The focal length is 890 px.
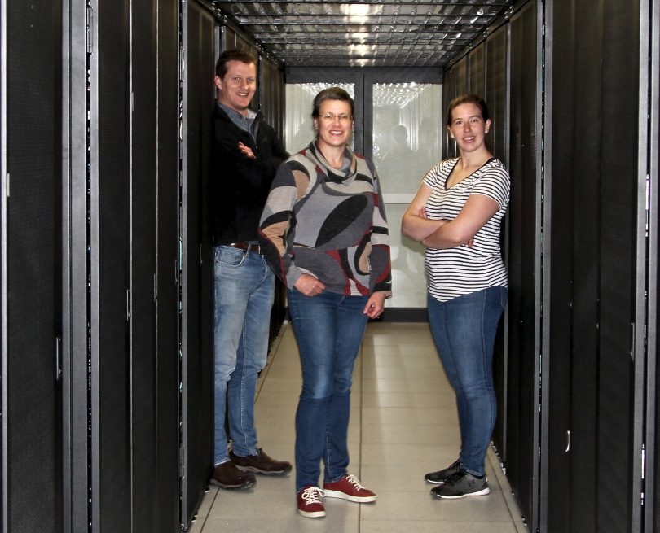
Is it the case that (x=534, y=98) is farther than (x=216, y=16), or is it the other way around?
(x=216, y=16)

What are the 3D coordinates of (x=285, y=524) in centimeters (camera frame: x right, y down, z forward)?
(-18, 103, 353)

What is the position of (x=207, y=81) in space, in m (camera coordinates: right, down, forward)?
(-0.51, -0.77, 3.70)

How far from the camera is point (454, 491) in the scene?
3.82 metres

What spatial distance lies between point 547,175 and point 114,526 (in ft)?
6.19

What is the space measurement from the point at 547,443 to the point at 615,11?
1610mm

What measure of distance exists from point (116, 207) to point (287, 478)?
2.14 m

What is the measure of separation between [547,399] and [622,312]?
103cm

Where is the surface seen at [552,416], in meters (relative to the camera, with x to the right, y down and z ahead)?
(0.80, 0.54, 3.18)

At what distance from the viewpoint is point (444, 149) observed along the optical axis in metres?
7.49

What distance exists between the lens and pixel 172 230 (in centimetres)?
306

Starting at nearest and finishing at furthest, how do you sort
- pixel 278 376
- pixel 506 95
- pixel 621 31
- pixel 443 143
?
pixel 621 31 < pixel 506 95 < pixel 278 376 < pixel 443 143

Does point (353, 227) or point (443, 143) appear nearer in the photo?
point (353, 227)

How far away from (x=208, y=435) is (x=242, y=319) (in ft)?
1.72

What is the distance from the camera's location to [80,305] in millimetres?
2109

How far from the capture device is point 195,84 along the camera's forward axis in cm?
340

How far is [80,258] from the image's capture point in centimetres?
207

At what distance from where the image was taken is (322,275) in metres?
3.39

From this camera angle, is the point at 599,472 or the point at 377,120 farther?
the point at 377,120

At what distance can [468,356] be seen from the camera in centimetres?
363

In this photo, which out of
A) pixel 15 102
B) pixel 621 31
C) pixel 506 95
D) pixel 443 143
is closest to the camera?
pixel 15 102

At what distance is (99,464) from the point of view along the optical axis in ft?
7.16

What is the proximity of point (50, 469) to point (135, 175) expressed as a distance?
937 millimetres
